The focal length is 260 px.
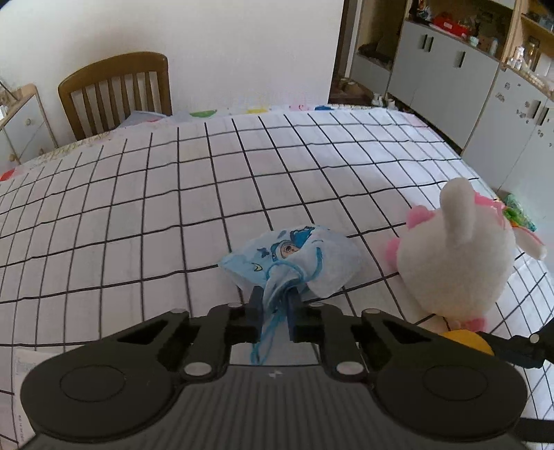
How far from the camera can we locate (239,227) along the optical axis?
0.221 m

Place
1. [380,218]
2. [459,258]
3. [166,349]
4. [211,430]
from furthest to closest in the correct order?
[380,218]
[459,258]
[166,349]
[211,430]

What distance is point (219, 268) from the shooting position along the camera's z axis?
19.6 cm

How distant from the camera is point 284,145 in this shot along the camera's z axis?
30.3 centimetres

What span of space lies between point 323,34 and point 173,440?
48.20 inches

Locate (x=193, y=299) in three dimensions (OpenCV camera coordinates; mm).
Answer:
(-59, 50, 178)

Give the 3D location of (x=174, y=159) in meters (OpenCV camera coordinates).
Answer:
(-0.115, -0.082, 0.275)

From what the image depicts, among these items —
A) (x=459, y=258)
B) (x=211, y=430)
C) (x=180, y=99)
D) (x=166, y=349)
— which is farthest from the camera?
(x=180, y=99)

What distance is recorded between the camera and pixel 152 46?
26.95 inches

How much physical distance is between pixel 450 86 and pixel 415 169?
1.902 meters

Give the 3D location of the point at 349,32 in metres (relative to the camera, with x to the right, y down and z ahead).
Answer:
(0.803, -2.119, 2.082)

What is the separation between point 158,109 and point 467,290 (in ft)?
3.146

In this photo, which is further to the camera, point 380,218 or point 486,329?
point 380,218

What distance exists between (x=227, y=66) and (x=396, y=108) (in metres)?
1.876

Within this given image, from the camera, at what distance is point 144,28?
616mm

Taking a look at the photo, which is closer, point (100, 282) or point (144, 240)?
point (100, 282)

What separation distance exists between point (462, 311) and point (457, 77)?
6.827 feet

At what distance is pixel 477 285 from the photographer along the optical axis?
0.421 ft

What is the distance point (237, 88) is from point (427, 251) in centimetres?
103.7

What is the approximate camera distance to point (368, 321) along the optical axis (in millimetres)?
82

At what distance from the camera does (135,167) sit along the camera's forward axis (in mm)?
266

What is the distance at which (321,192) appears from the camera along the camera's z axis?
255 millimetres

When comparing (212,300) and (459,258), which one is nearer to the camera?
(459,258)
